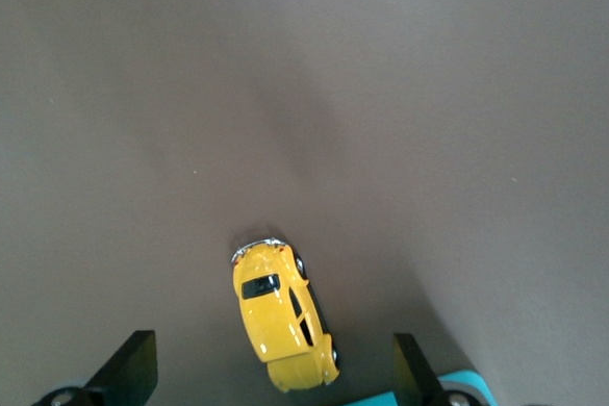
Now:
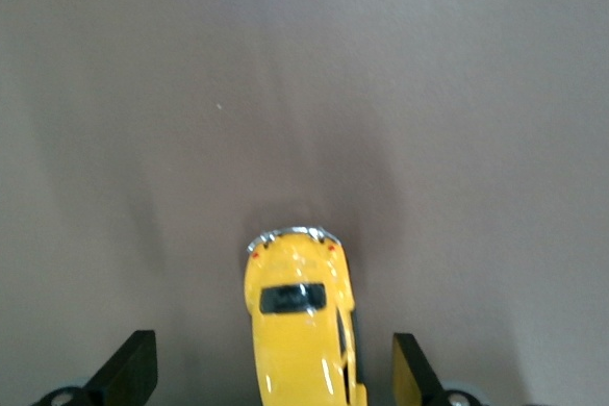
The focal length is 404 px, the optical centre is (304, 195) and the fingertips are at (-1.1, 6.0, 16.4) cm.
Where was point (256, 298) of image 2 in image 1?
[239, 290]
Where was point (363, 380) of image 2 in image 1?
[328, 331]
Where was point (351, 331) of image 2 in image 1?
[307, 299]
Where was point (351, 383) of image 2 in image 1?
[312, 332]
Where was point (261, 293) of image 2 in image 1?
[242, 286]
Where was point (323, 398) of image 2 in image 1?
[292, 344]
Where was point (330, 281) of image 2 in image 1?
[283, 271]
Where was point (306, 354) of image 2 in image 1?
[277, 319]
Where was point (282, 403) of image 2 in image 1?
[268, 352]
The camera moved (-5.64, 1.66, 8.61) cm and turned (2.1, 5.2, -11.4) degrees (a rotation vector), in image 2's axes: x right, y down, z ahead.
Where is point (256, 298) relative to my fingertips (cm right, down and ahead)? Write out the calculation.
In image 1: (239, 290)
Lens distortion: small
Without the rotation = (239, 290) rotated by (-2.1, -5.2, 11.4) degrees = (181, 289)
Disparity in x = 181 - 256 = -75 px
Pixels from centre = 181 - 304 = -123 px
Depth = (focal length * move right - pixels from centre * move ahead) / disparity = (404 * (-5.64) - (-123) * 8.61) / (-75) = (-2278.56 - (-1059.03)) / (-75) = -1219.53 / (-75) = 16.3 cm
Right of the camera = (x - centre x) * depth / focal length = (256 - 304) * 16.3 / 404 = -1.9 cm
Down from the camera = (y - centre y) * depth / focal length = (298 - 195) * 16.3 / 404 = 4.2 cm
Offset = (right, down, depth) - fingertips = (-1.9, 4.2, 16.3) - (-1.1, 6.0, 16.4) = (-0.8, -1.8, -0.1) cm
Between the fingers? no
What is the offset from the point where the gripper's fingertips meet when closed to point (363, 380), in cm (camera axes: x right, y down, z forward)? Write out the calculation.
In image 1: (328, 331)
Lens distortion: small
Without the rotation = (328, 331) rotated by (-2.1, -5.2, 11.4) degrees = (262, 346)
Disparity in x = 262 - 363 = -101 px
Pixels from centre = 262 - 304 = -42 px
Depth = (focal length * move right - pixels from centre * move ahead) / disparity = (404 * (-5.64) - (-42) * 8.61) / (-101) = (-2278.56 - (-361.62)) / (-101) = -1916.94 / (-101) = 19.0 cm
Right of the camera = (x - centre x) * depth / focal length = (363 - 304) * 19.0 / 404 = 2.8 cm
Down from the camera = (y - centre y) * depth / focal length = (380 - 195) * 19.0 / 404 = 8.7 cm
Offset = (right, down, depth) - fingertips = (2.8, 8.7, 19.0) - (-1.1, 6.0, 16.4) = (3.9, 2.7, 2.6) cm
Between the fingers? no
